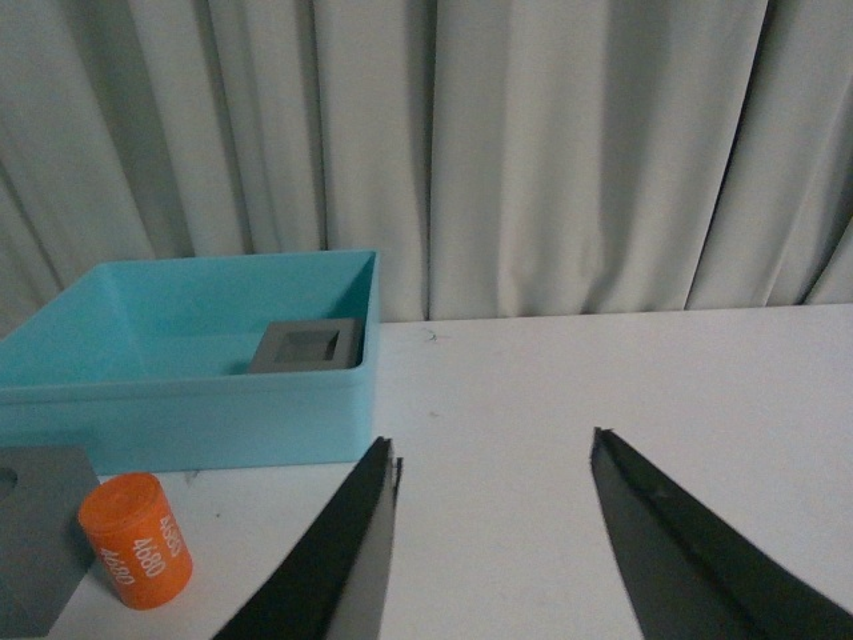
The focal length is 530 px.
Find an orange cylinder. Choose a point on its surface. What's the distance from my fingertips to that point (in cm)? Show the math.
Where the fingertips would meet: at (468, 445), depth ≈ 10.0 cm
Orange cylinder: at (125, 516), depth ≈ 31.1 cm
Ahead = object depth − fingertip depth = 31.1 − 10.0 = 21.1 cm
Right of the fingertips ≈ -18.6 cm
Down from the fingertips ≈ 9.0 cm
Total distance = √(ahead² + right² + down²) = √(21.1² + (-18.6)² + 9.0²) = 29.5 cm
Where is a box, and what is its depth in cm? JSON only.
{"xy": [125, 370], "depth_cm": 58.7}
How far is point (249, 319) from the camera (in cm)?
62.6
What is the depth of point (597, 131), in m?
0.549
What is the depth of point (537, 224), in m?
0.601
